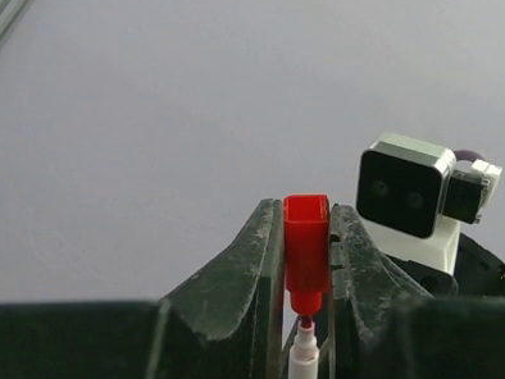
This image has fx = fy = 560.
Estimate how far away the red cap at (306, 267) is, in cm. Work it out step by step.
Physical span ≈ 3.1 cm
Endpoints: (305, 195), (308, 314)
Span in pixels = √((308 - 305)² + (314 - 195)²) = 119 px
Distance from the camera = focal length · physical span / span in pixels = 560 · 3.1 / 119 = 14.6 cm
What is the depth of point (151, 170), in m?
0.737
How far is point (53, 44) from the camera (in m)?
0.759
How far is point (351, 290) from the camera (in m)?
0.088
